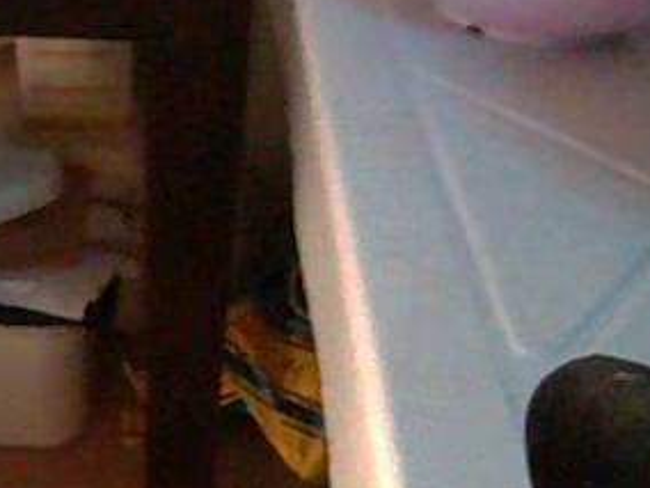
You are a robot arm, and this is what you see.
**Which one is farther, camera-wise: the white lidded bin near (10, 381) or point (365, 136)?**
white lidded bin near (10, 381)

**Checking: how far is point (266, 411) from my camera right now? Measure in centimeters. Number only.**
90.4

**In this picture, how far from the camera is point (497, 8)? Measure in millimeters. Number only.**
325

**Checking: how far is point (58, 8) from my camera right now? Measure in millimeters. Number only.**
501

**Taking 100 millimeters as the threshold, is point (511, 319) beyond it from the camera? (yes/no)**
yes

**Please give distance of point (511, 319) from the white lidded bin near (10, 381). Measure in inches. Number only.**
31.4

